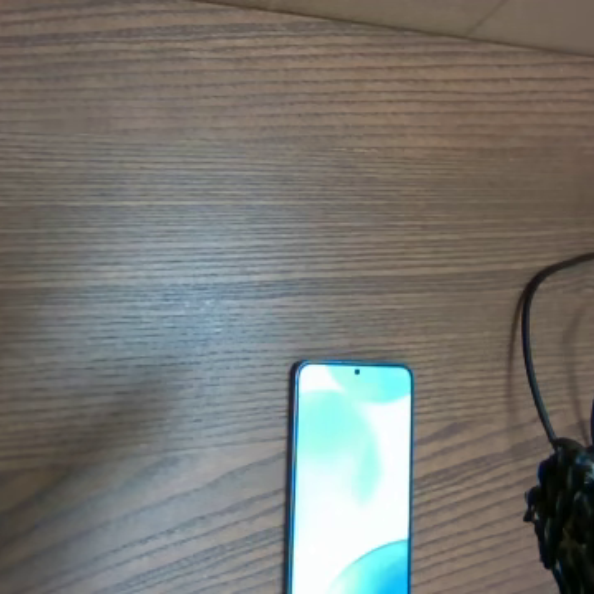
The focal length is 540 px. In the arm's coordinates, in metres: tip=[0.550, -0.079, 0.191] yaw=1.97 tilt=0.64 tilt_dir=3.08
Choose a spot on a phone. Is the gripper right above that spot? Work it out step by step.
Phone: at (353, 396)
Spot straight below the gripper: (128, 400)
Offset right in the picture ≈ 0.125 m
Offset up in the picture ≈ 0.000 m
Picture right, in the arm's axes = (cos(yaw), sin(yaw)) = (cos(1.97), sin(1.97)) = (-0.389, 0.921)
Picture up, in the arm's axes = (-sin(yaw), cos(yaw)) = (-0.921, -0.389)
Move = offset right × picture right + offset up × picture up = 0.125 × (-0.389, 0.921) + 0.000 × (-0.921, -0.389) = (-0.049, 0.115) m
Goal = tip + move = (0.550, -0.079) + (-0.049, 0.115) = (0.501, 0.036) m
Distance to move = √((-0.049)² + 0.115²) = 0.125 m
Lined up (within 0.02 m)? 0.125 ≥ 0.02, so no
